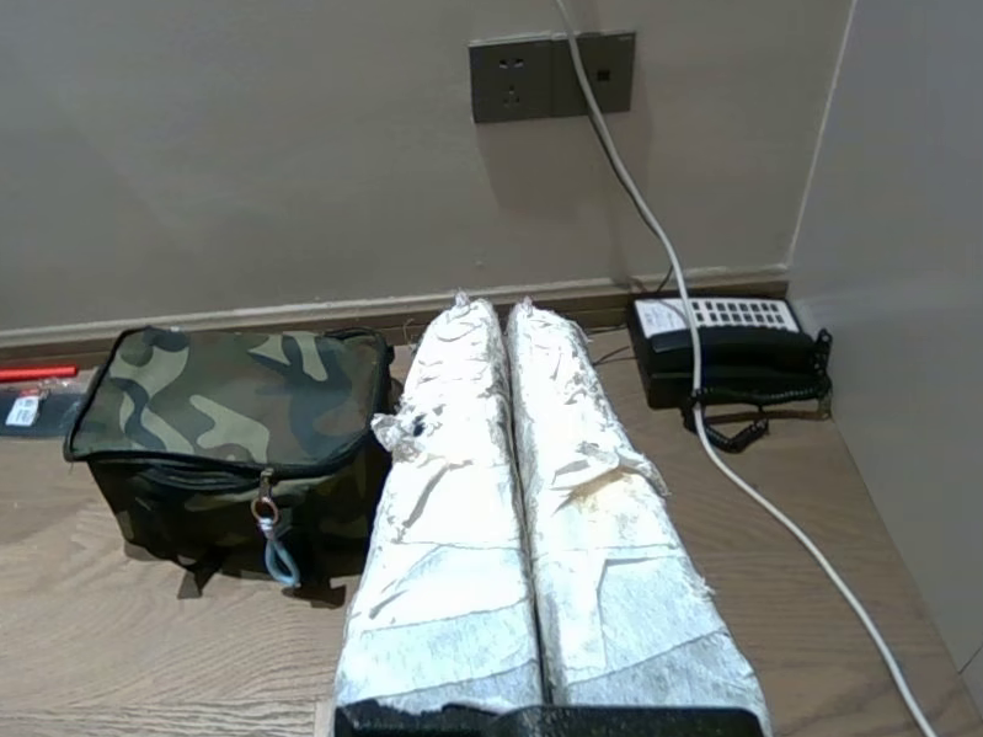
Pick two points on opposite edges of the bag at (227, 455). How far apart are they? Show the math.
Real size: about 26.2 cm
Opposite edges: (227, 568), (228, 332)
Size in the image = sqrt((228 - 227)^2 + (568 - 332)^2) = 236 px
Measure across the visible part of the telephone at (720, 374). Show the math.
Real size: about 21.7 cm
Opposite edges: (640, 374), (827, 374)
Size in the image = 827 - 640 = 187 px
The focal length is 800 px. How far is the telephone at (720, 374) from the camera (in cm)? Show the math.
Depth = focal length * real size / size in the image = 800 * 21.7 / 187 = 92.8 cm
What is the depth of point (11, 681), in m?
0.812
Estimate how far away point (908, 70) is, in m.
0.733
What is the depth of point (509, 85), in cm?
86.2
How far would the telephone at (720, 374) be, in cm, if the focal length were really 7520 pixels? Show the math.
Depth = focal length * real size / size in the image = 7520 * 21.7 / 187 = 872.6 cm
